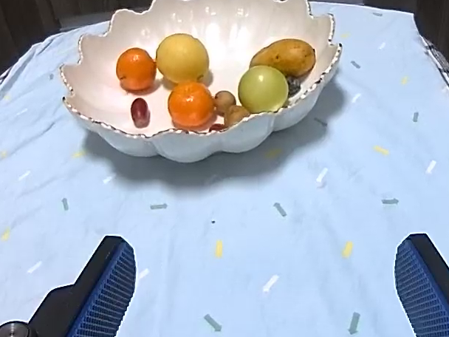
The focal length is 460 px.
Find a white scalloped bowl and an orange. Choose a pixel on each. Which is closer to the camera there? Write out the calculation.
White scalloped bowl: at (235, 26), depth ≈ 55.0 cm
Orange: at (190, 103), depth ≈ 42.7 cm
Compare the depths: 42.7 < 55.0
Closer: orange
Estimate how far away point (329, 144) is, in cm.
41.5
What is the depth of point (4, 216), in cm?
36.6
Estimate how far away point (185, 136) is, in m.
0.346
